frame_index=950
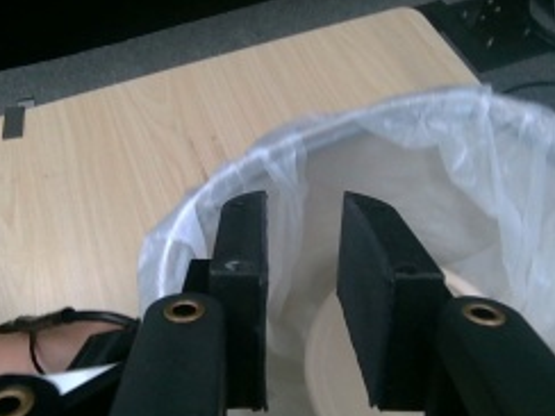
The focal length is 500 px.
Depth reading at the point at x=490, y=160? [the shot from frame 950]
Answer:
24.1cm
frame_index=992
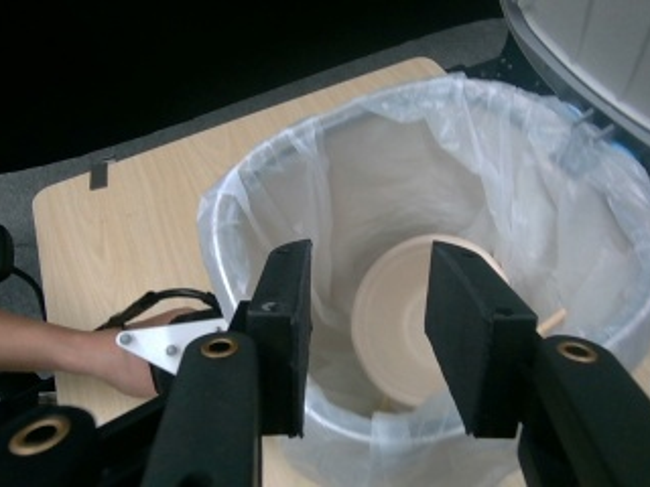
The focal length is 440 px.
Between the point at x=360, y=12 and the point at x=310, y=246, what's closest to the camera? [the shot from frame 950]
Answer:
The point at x=310, y=246
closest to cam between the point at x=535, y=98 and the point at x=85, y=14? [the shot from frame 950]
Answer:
The point at x=85, y=14
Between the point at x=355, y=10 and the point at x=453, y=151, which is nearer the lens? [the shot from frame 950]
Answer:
The point at x=453, y=151
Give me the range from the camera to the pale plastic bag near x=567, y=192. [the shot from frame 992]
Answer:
24.2cm
